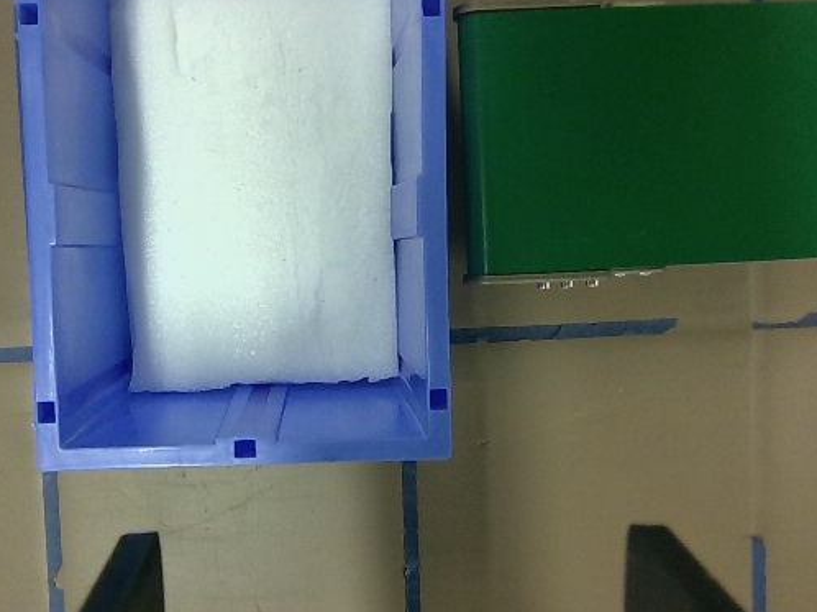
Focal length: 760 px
tool tip to the white foam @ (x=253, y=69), distance please
a: 53.1 centimetres
b: 25.0 centimetres
c: 36.4 centimetres
Answer:
c
